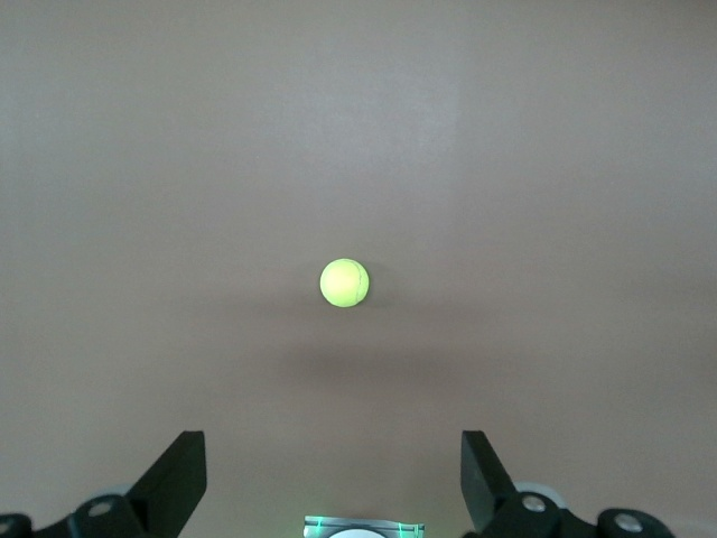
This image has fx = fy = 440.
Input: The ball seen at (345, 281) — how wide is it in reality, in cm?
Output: Somewhere near 6.6 centimeters.
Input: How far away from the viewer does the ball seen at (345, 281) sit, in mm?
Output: Looks like 570 millimeters.
